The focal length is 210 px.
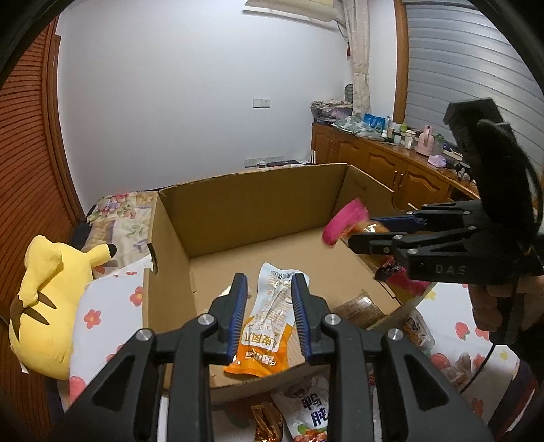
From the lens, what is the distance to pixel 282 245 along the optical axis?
0.349 m

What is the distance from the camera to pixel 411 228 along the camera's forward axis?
16.6 cm

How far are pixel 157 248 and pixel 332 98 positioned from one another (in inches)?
94.58

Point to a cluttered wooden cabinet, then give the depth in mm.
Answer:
(391,163), 1279 mm

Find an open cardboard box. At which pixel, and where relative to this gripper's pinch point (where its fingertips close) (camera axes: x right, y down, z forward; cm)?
(255, 201), offset (-2.2, -7.1, 17.5)

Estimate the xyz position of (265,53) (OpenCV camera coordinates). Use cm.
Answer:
(-4.8, -159.4, 144.1)

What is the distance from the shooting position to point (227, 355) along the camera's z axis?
0.064 metres

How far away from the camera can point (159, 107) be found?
1393mm

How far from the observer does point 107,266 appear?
577 millimetres

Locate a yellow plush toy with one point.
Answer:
(44, 299)

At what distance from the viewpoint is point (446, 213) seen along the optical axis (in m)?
0.141

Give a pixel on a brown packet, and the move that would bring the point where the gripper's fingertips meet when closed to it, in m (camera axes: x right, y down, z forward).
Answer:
(360, 308), offset (0.111, 0.066, 0.095)

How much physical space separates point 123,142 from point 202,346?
202.3 cm

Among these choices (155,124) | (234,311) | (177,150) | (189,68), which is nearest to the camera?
(234,311)

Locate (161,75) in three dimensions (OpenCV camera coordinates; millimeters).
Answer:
(-919, -1256, 1231)

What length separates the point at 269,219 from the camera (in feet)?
1.089

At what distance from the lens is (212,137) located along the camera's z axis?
1759 millimetres

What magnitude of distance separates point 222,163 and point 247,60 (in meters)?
1.044

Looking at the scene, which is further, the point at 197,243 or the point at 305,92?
the point at 305,92

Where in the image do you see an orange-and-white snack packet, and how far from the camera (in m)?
(272,320), 0.220 m

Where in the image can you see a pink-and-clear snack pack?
[347,221]

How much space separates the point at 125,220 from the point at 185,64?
4.586 ft

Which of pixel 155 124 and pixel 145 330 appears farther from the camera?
pixel 155 124
